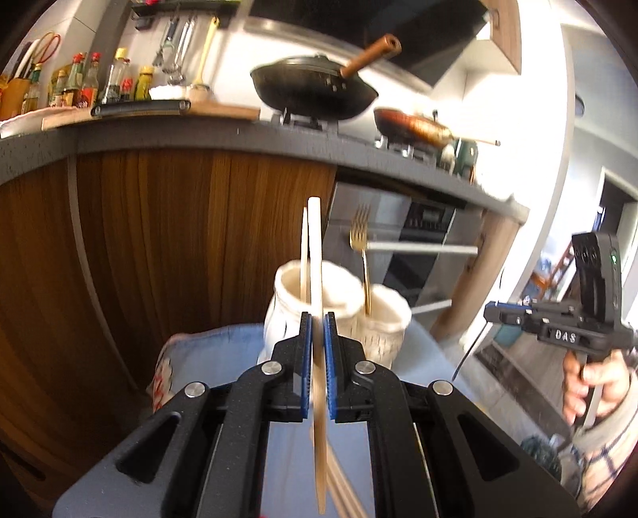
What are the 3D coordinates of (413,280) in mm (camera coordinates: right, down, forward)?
(279, 63, 685)

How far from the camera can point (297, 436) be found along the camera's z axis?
0.717ft

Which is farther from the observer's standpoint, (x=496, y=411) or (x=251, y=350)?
(x=496, y=411)

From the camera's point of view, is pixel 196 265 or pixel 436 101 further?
pixel 436 101

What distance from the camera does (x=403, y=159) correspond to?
1.419ft

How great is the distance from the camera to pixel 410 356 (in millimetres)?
369

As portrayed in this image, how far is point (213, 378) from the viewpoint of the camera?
0.25 metres

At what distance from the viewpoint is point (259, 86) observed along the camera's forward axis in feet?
1.70

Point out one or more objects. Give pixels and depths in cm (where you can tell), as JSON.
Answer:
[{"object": "cream ceramic double holder", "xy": [287, 319], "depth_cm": 20.9}, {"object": "black wok", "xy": [315, 87], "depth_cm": 46.3}, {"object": "golden fork", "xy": [361, 239], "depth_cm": 31.2}, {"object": "pale wooden chopstick", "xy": [316, 247]}]

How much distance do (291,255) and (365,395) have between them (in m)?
0.42

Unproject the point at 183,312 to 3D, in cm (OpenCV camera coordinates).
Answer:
(-27.5, 10.9, 43.9)

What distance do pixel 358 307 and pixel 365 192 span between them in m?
0.32

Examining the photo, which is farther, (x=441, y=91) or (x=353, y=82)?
(x=441, y=91)

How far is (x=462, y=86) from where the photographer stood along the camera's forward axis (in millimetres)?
1010

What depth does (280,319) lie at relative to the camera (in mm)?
214

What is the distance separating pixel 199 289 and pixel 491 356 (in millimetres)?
1574

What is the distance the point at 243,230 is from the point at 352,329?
0.896 feet

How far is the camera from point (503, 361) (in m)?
1.12
